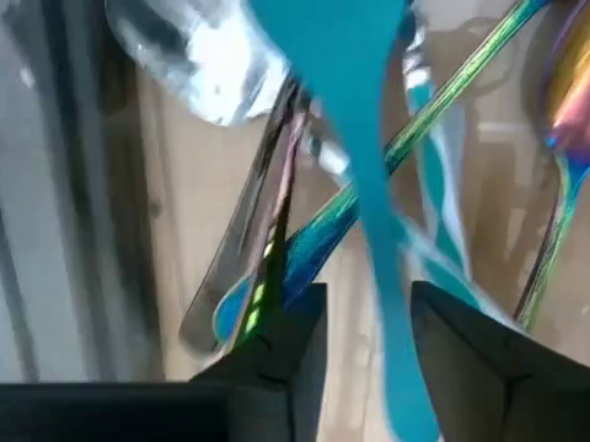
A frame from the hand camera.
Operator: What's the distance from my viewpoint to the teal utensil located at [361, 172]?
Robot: About 3.6 in.
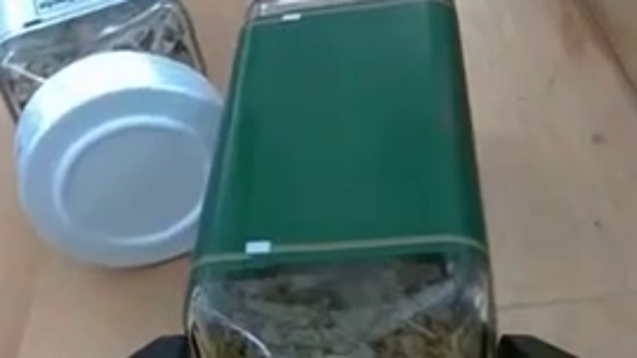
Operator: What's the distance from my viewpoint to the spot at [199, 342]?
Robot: About 3.7 in.
